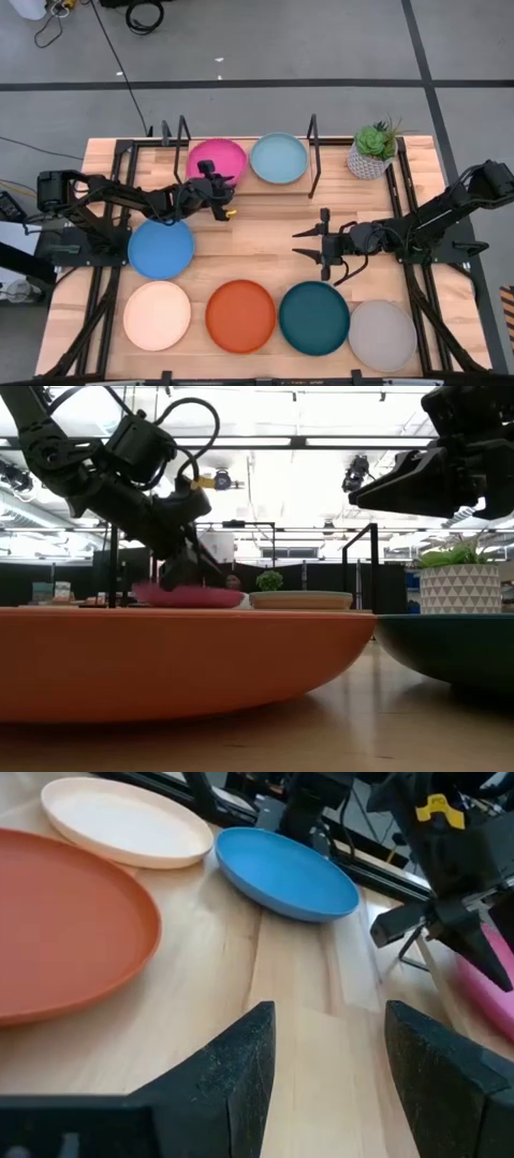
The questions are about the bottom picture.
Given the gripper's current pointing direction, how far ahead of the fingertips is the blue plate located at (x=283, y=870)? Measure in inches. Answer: 17.1
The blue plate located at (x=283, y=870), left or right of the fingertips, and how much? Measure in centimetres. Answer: 3.5 left
